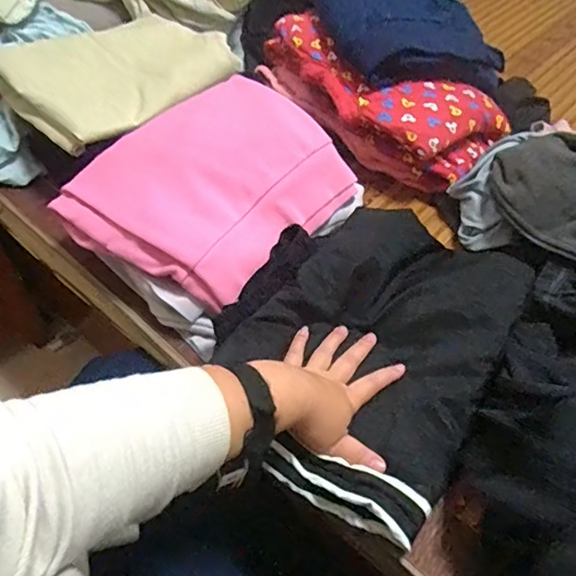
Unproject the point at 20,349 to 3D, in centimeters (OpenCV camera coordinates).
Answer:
(-55.2, 12.7, 108.3)

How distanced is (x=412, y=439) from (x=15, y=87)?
2.005 feet

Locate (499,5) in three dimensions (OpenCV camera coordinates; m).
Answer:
(0.453, -0.607, 1.126)

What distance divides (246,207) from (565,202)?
1.142 feet

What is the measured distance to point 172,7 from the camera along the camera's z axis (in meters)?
0.825

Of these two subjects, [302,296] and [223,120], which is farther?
[223,120]

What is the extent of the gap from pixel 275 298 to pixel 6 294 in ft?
2.246

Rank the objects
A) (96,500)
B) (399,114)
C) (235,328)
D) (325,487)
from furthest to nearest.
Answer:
1. (399,114)
2. (235,328)
3. (325,487)
4. (96,500)

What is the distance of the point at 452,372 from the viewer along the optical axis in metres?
0.532

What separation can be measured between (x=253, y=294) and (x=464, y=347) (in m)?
0.223

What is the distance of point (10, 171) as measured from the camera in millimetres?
714

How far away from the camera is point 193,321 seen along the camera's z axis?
56.7cm

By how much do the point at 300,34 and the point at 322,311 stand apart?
1.508 feet

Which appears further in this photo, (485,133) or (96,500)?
(485,133)

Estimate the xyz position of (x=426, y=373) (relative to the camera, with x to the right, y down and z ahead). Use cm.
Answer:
(14.3, 8.8, 54.2)

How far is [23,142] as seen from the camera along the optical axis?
0.700 metres

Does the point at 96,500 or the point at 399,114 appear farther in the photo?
the point at 399,114

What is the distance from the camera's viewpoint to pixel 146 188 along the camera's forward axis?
0.569 m

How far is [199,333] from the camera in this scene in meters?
0.570

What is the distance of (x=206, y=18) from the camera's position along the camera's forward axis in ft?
2.812

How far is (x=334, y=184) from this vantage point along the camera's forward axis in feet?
2.043

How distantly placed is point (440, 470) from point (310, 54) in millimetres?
588

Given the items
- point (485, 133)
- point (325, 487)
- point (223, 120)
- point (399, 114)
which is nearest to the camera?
point (325, 487)
